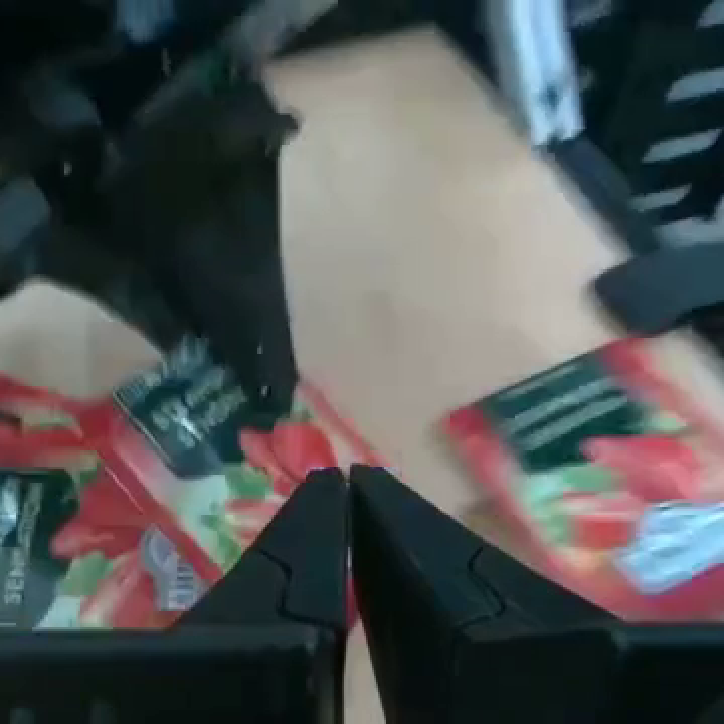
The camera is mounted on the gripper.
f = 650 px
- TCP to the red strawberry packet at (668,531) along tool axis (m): 0.038
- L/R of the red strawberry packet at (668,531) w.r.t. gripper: right
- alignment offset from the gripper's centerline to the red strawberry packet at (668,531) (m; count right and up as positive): [0.085, -0.036]
